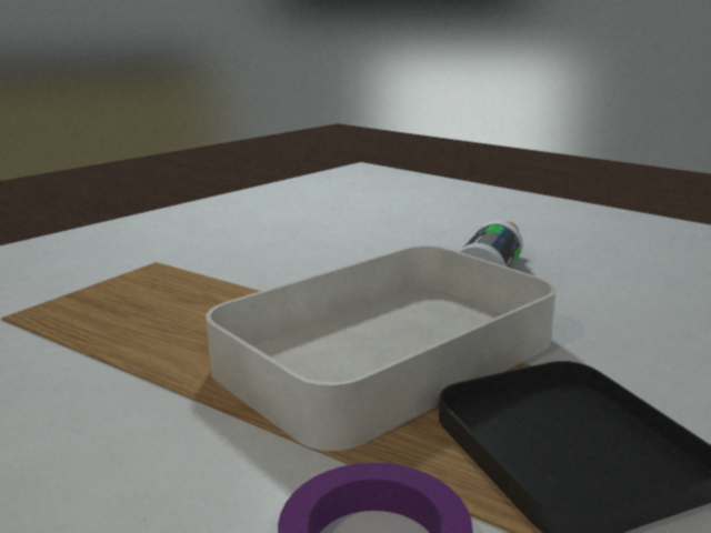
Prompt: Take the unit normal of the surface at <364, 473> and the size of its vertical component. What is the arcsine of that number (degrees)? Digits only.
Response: 89

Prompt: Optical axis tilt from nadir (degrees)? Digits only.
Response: 70

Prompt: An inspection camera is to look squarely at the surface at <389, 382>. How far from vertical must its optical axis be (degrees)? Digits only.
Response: 90

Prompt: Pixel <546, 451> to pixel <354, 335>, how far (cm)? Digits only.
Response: 22.9

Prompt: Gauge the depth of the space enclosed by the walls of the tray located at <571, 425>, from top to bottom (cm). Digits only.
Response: 1.5

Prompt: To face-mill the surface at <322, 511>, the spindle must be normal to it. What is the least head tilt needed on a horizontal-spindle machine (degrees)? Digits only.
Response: 0

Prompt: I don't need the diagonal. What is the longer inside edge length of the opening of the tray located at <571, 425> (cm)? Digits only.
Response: 16.2

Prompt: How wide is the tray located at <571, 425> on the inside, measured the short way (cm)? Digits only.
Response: 13.6

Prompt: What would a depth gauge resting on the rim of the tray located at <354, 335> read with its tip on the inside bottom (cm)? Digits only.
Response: 4.9

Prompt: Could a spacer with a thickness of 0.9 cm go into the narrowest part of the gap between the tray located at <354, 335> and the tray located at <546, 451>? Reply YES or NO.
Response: NO

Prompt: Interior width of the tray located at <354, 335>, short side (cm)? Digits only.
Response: 17.6

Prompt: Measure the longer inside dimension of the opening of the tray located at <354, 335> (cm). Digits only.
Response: 28.0

